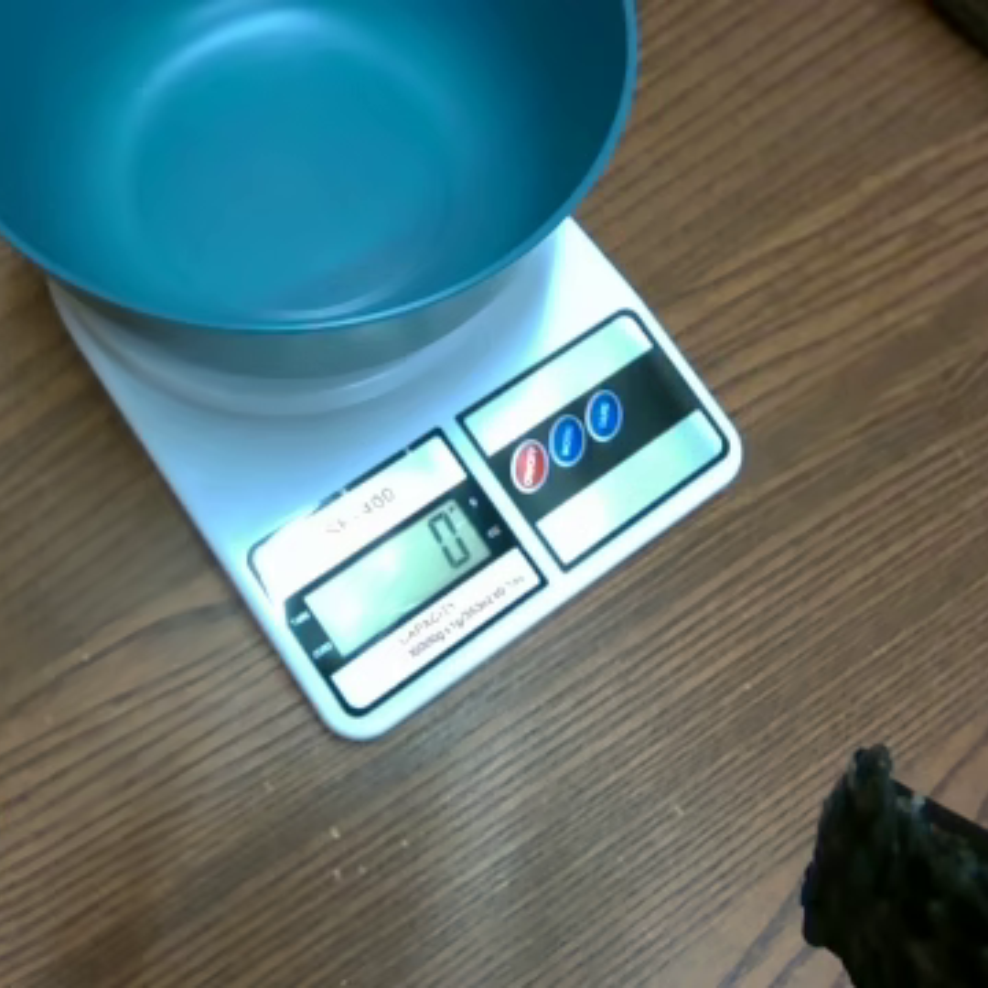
sideways offset of the white scale at [415, 495] from fingertips: 0.2 cm to the right
fingertip approach distance the white scale at [415, 495]: 16.0 cm
